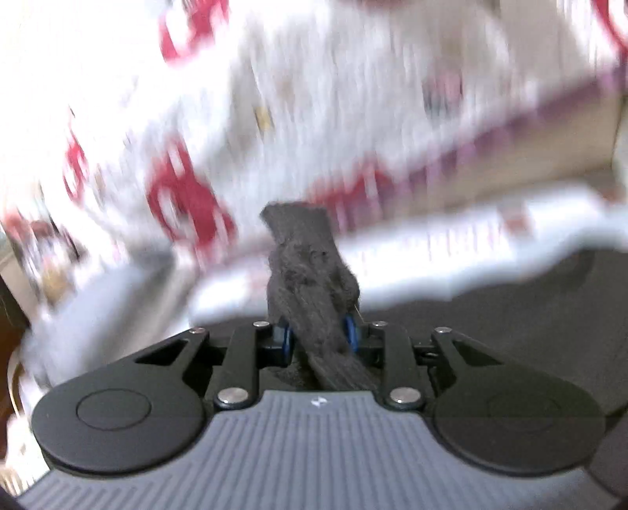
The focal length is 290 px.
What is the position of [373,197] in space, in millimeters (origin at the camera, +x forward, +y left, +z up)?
(466, -89, 82)

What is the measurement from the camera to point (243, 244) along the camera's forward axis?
57.5 cm

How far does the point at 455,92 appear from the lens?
352 mm

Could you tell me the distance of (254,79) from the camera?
0.413 metres

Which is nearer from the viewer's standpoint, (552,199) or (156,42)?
(552,199)

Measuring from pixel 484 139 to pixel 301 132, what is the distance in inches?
11.07

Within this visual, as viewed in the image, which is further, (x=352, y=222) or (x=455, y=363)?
(x=352, y=222)

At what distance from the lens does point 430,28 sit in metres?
0.313

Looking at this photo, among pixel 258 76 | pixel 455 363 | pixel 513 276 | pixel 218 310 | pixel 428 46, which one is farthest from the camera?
pixel 218 310

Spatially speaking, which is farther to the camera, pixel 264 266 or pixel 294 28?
pixel 264 266

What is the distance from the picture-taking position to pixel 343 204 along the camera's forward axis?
0.486m

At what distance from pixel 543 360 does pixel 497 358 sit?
0.161m

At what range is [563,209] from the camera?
0.325 meters

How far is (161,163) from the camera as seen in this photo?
529 millimetres

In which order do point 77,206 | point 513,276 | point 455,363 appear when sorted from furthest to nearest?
point 77,206 → point 513,276 → point 455,363

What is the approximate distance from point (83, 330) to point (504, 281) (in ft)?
1.875

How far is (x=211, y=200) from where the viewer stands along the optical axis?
0.543 metres

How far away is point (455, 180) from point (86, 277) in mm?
889

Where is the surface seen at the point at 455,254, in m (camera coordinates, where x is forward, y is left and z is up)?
(0.366, -0.184, -0.007)

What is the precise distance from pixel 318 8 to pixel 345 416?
48.5 centimetres

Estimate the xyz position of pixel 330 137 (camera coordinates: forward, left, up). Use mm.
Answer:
(435, -19, 171)

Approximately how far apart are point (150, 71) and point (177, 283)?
44.4cm

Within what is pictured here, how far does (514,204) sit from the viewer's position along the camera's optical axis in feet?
1.293
